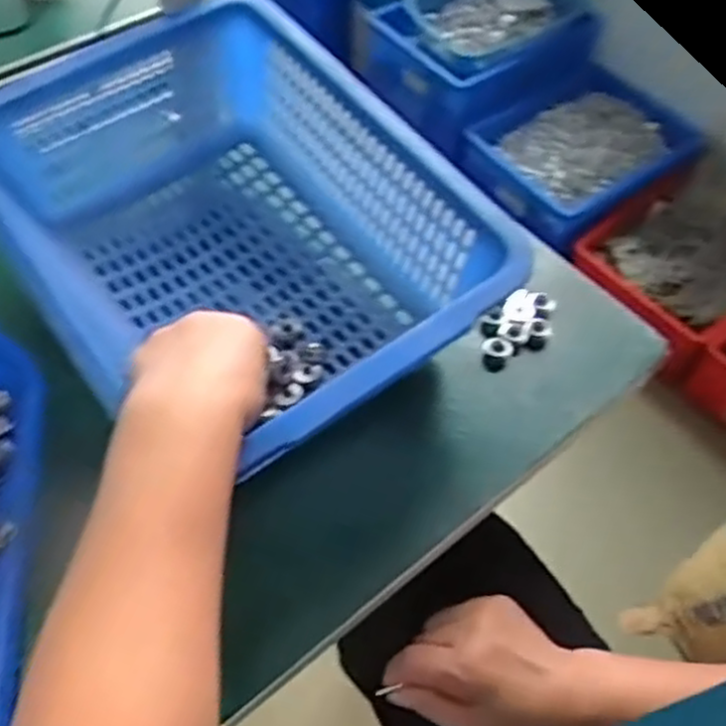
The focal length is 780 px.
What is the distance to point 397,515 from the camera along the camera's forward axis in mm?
544

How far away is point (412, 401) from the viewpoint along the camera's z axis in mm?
554

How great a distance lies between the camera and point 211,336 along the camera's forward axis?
44.4 centimetres

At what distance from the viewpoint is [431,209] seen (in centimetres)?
52.8

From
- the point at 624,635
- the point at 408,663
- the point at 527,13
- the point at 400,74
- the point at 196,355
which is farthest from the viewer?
the point at 400,74

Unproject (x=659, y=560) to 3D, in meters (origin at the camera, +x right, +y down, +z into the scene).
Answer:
(0.500, 0.333, 1.309)

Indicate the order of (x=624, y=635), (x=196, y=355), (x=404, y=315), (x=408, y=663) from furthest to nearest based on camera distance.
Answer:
(x=624, y=635), (x=404, y=315), (x=408, y=663), (x=196, y=355)

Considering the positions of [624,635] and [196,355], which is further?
[624,635]

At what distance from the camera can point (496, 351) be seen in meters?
0.58

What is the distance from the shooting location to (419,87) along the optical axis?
4.980ft

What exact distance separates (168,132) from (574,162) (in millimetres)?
966

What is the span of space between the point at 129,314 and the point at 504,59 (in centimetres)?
99.9

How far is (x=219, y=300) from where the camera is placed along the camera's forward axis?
0.61 metres

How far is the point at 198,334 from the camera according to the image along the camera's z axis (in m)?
0.44

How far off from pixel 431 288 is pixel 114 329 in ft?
0.78

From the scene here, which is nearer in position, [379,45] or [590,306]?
[590,306]

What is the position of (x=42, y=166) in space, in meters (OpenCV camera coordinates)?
(-0.251, -0.154, 0.611)

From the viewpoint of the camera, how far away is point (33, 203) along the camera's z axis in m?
0.60

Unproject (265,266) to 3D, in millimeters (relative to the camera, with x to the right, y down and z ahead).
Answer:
(-78, -78, 628)

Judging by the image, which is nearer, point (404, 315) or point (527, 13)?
point (404, 315)

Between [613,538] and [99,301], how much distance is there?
98.6 cm

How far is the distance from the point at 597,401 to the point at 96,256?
1.330ft

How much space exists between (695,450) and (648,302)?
27.0cm
